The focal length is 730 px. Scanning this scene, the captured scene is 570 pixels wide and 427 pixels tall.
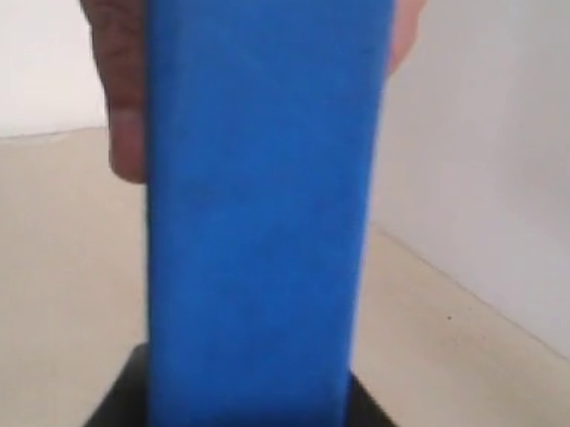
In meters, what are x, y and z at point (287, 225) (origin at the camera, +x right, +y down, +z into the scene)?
(0.000, 0.001, 0.082)

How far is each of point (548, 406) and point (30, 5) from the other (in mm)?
640

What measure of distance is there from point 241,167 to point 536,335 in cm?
63.9

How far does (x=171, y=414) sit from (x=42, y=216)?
665mm

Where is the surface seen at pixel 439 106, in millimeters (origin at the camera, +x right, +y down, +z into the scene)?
(148, -103, 716)

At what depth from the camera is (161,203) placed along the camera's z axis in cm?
8.0

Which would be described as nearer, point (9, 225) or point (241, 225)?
point (241, 225)

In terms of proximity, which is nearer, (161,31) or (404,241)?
(161,31)

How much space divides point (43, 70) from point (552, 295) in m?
0.590

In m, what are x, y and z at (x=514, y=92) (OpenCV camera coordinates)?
(0.196, -0.104, 0.648)

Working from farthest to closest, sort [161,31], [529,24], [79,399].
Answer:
[529,24] > [79,399] > [161,31]

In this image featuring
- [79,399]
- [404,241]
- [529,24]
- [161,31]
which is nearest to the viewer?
[161,31]

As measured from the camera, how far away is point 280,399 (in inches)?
3.48

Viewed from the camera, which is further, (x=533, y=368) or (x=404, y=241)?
(x=404, y=241)

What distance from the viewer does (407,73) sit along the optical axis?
0.743 m

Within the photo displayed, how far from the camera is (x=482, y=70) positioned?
670 mm

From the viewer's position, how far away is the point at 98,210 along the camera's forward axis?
74.4cm

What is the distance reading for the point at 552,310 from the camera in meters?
0.650

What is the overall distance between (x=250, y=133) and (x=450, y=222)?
2.200 feet

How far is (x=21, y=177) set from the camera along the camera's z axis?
781 mm

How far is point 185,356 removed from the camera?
3.36 inches

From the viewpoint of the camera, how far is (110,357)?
0.545 metres

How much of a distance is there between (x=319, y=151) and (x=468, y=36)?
2.094 ft
